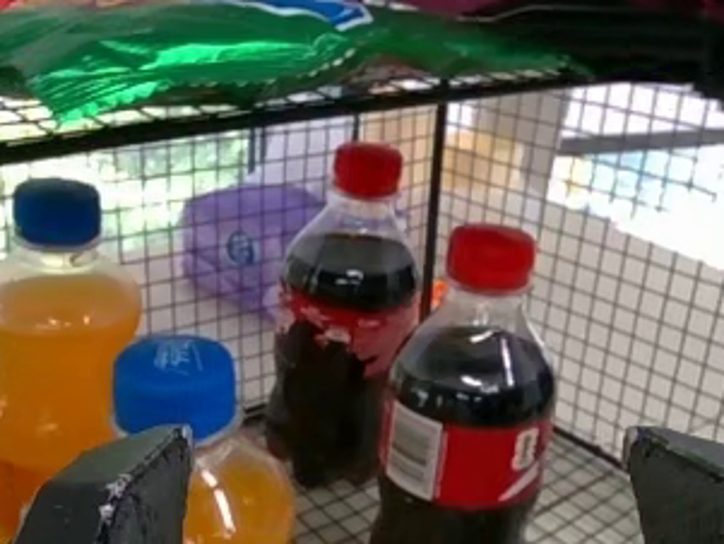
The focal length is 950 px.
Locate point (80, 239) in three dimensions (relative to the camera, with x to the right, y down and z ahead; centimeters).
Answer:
(-9.0, -1.0, 30.2)

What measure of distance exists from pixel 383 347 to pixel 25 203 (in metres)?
0.16

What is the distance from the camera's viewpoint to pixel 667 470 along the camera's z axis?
0.10m

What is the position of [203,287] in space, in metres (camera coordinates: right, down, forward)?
(-0.101, 0.011, 0.601)

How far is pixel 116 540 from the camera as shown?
7.2 cm

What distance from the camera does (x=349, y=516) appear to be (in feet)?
1.36

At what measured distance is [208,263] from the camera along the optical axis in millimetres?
604

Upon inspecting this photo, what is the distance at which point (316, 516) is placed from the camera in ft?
1.34

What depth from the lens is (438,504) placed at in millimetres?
326

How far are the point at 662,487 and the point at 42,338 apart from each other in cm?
23.8

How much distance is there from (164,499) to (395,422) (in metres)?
0.24

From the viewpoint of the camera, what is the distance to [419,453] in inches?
12.73

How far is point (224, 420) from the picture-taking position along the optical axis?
0.693ft

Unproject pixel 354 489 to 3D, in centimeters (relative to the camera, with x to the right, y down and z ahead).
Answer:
(-0.3, 10.1, 43.1)

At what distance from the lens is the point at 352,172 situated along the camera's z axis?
1.313 ft
